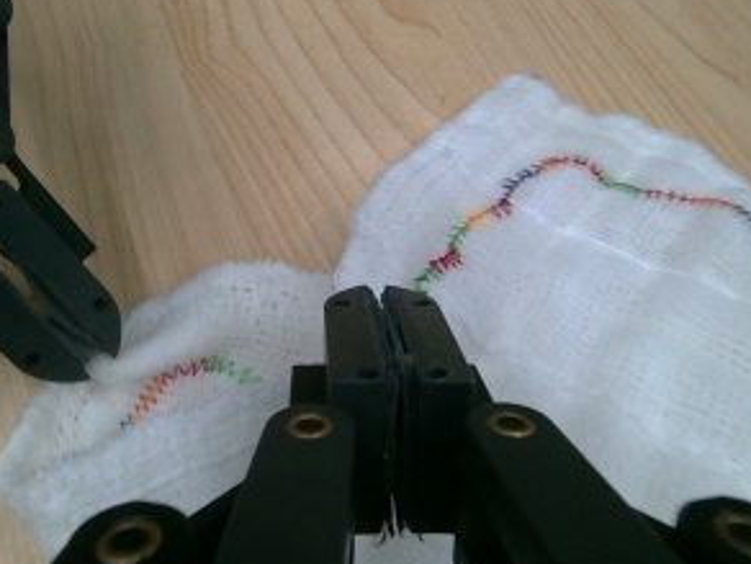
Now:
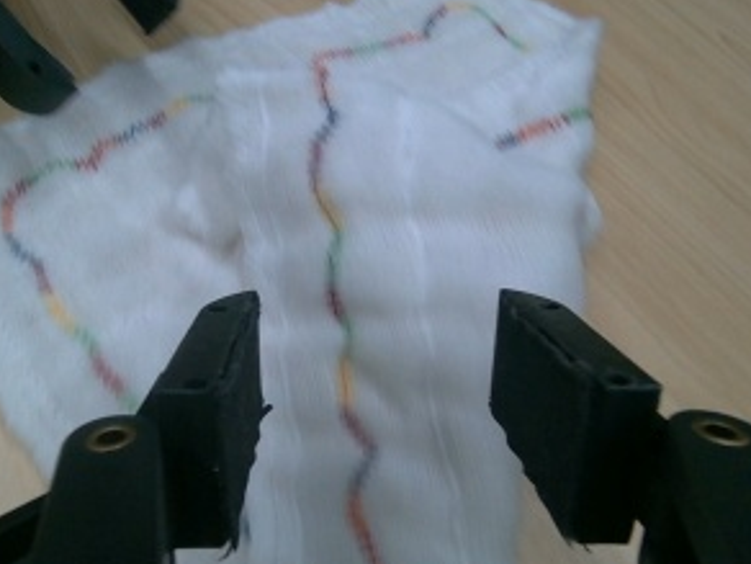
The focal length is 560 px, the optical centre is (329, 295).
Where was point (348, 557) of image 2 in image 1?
out of view
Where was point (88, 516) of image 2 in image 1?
on the gripper
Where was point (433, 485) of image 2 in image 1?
out of view
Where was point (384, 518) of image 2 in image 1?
out of view
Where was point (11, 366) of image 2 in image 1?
out of view
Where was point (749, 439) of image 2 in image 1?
on the gripper
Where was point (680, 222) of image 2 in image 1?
out of view
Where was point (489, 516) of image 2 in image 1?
out of view
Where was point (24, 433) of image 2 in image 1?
out of view
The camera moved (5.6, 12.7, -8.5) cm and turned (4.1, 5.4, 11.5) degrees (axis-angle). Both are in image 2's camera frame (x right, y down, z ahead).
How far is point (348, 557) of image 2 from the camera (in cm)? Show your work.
In image 1: out of view, so can't triangulate
Estimated depth ≈ 13.9 cm
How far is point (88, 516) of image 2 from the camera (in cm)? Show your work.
In image 1: it moves with the camera, so can't triangulate
Estimated depth ≈ 5.6 cm
